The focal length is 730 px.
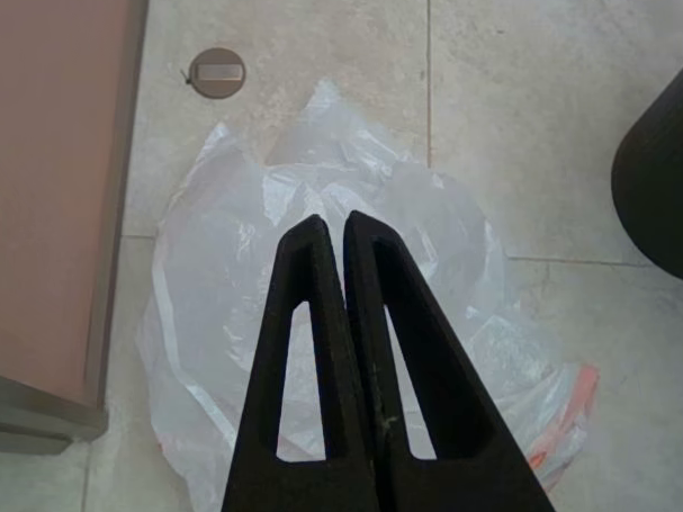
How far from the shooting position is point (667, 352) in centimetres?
73.8

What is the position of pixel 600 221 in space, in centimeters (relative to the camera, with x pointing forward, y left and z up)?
(78.1, -26.2, 3.6)

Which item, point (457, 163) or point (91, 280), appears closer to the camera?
point (91, 280)

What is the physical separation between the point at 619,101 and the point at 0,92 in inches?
26.22

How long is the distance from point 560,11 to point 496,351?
44.3 cm

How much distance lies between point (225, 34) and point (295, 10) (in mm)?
84

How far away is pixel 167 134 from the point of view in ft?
2.486

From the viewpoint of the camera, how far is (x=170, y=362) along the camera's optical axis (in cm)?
51.8

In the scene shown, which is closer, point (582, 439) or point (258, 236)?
point (258, 236)

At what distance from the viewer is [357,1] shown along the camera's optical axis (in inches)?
33.16

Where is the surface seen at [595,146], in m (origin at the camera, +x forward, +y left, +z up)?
(0.812, -0.267, 0.116)

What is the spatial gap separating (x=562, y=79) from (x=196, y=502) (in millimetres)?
590

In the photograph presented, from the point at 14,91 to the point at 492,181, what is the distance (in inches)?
20.02

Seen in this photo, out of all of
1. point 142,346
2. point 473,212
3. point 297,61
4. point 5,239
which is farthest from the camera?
point 297,61

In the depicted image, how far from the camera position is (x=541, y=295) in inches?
29.31

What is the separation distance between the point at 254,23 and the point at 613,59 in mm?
401

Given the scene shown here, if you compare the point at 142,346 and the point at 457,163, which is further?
the point at 457,163

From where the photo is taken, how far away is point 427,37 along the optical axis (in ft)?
2.743

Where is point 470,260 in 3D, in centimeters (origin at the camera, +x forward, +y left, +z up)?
(67.7, -11.4, -0.4)

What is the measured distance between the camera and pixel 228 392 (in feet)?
1.733

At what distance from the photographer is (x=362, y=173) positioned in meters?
0.705

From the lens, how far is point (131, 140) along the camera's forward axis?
742 millimetres

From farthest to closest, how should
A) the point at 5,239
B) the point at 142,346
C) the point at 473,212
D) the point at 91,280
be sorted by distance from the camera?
the point at 473,212 > the point at 91,280 > the point at 142,346 > the point at 5,239
